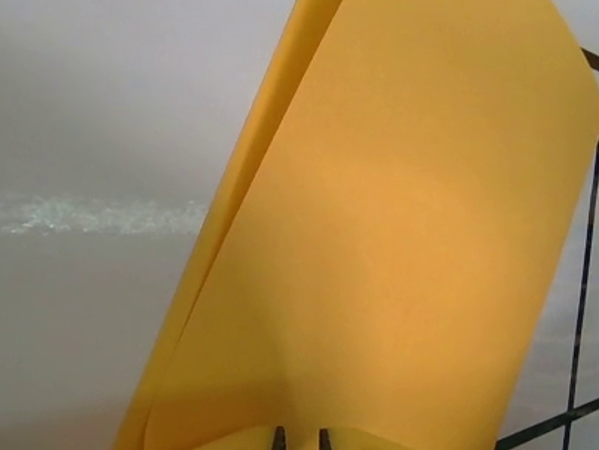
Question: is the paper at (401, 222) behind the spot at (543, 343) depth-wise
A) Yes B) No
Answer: B

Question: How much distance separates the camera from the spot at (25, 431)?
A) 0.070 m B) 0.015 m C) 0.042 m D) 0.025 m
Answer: A

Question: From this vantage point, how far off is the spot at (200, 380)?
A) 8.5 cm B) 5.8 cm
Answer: A

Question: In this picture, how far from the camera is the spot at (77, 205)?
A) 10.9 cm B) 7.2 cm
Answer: B

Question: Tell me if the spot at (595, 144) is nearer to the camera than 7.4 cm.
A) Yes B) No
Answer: B

